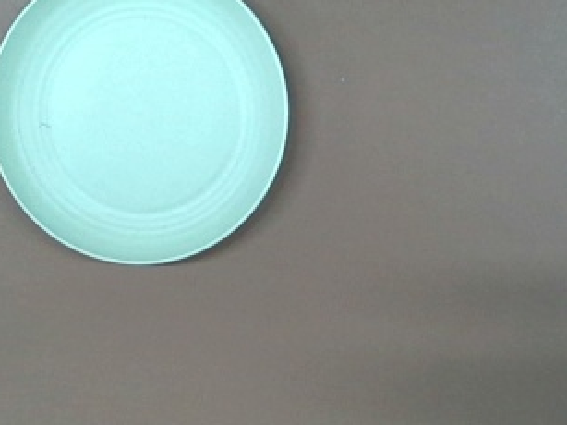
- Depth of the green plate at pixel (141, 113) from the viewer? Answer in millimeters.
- 537 millimeters
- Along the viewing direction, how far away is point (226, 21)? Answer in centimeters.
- 52.1 centimeters
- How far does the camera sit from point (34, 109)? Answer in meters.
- 0.530 meters
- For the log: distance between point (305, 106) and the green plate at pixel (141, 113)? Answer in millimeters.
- 124 millimeters
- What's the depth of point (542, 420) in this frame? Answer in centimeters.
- 57.3 centimeters
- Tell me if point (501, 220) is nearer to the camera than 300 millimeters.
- no
